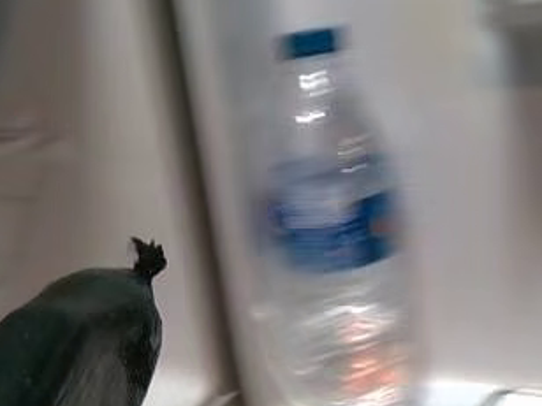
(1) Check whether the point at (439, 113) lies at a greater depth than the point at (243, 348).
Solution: No.
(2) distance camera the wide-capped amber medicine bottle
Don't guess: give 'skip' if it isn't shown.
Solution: skip
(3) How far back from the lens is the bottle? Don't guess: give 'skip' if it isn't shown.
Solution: 37 cm.
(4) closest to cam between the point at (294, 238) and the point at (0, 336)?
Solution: The point at (0, 336).
